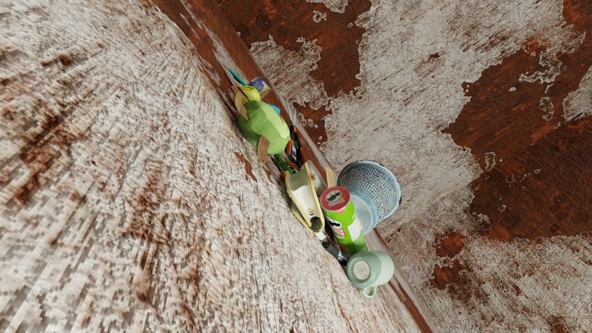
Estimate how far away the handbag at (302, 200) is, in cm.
94.4
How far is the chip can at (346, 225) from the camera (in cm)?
103.0
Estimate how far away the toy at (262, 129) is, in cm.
92.8
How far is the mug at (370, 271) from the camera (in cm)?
101.4
